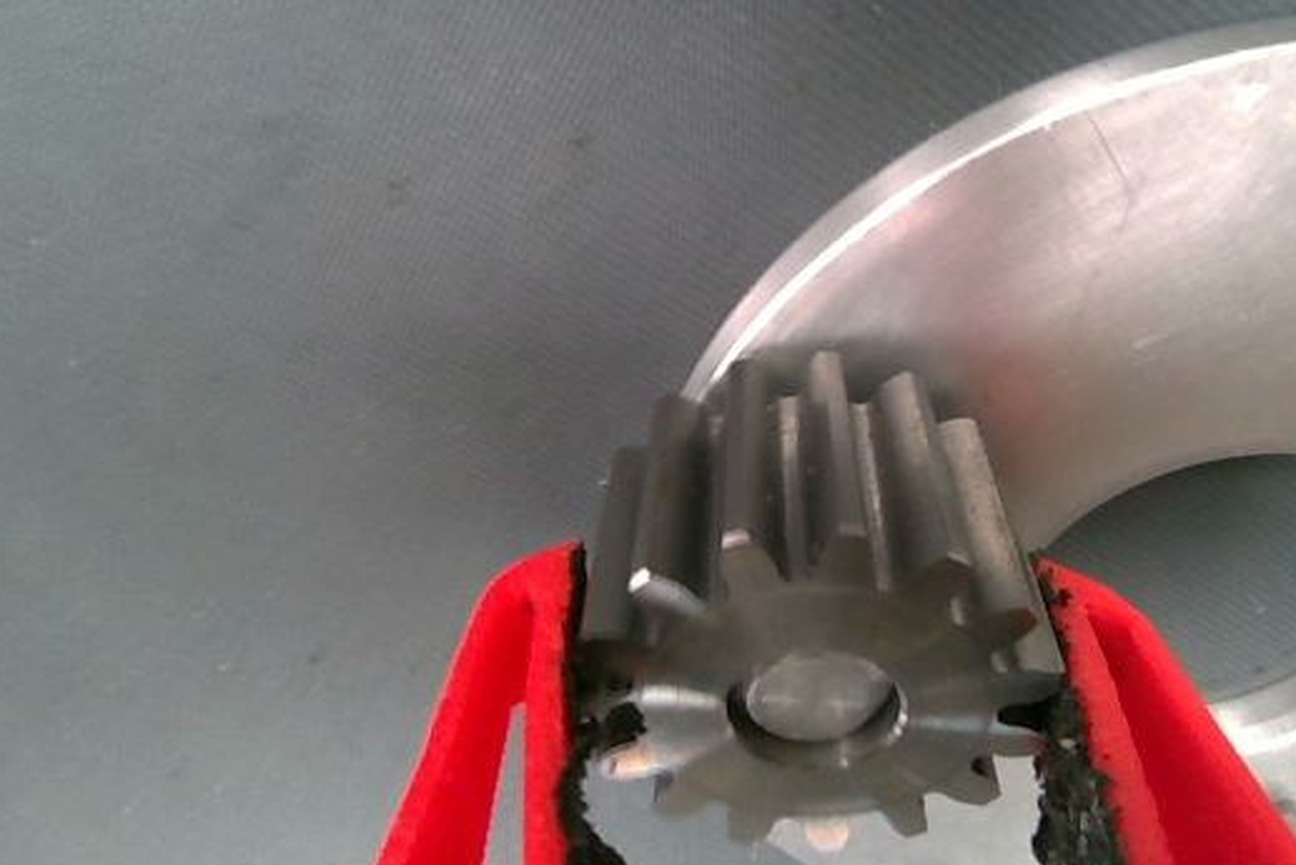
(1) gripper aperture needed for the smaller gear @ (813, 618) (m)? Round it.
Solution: 0.04 m or so.
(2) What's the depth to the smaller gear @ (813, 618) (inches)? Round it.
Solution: Looks like 3 in.
